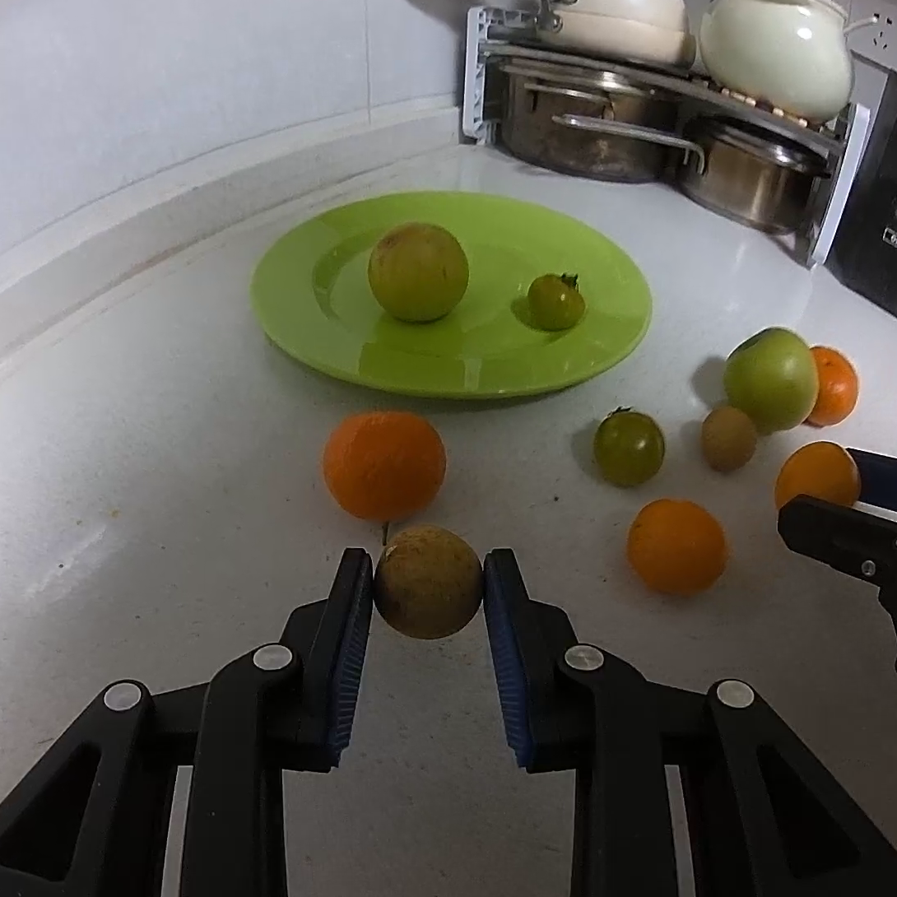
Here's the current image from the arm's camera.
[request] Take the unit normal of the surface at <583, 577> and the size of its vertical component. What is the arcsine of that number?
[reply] 90°
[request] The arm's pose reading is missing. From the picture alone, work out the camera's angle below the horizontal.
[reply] 49°
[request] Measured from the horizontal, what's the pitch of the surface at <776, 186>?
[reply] 84°
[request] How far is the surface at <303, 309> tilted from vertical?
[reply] 74°
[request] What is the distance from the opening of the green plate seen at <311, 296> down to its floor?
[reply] 0.6 inches
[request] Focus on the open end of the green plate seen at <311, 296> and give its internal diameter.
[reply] 7.7 inches
